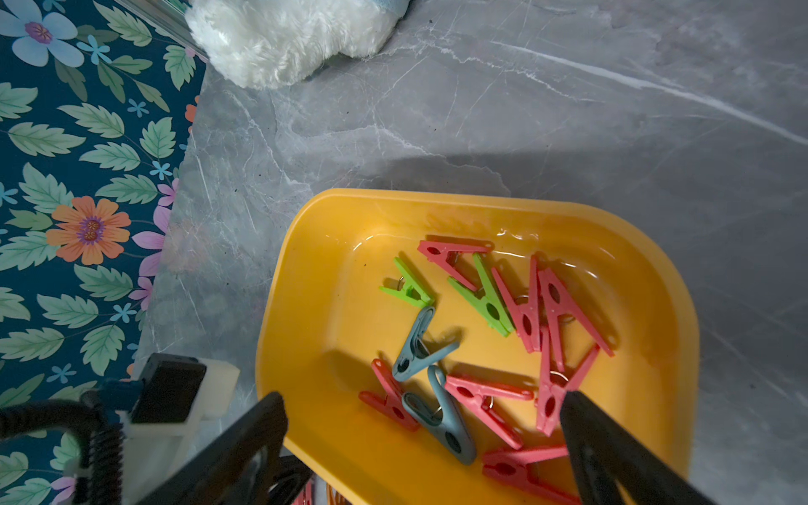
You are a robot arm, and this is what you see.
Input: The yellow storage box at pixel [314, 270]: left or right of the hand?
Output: left
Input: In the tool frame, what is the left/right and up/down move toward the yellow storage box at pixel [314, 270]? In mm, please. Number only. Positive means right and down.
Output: [-88, 37]
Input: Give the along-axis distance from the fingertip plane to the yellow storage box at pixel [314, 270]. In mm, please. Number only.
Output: 144
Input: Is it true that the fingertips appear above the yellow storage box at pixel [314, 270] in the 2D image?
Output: no
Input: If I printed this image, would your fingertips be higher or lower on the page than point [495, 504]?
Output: higher
